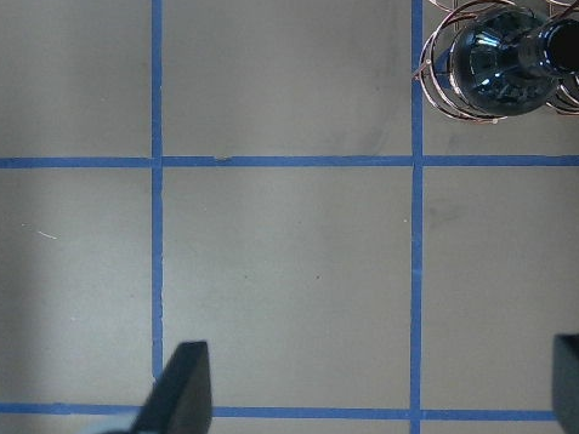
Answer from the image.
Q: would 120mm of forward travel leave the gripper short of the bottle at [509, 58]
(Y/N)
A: Y.
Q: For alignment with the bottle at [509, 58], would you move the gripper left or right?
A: Right.
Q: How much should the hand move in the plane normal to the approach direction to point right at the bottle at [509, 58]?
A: Right: 88mm / up: 93mm.
